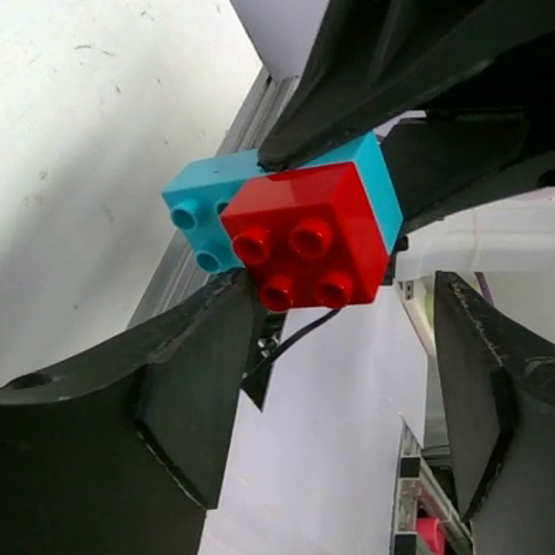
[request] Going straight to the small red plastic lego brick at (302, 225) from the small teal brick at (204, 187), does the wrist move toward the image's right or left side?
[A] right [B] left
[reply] [A] right
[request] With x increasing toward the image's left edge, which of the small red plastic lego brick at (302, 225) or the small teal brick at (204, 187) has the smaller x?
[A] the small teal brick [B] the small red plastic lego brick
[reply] [B] the small red plastic lego brick
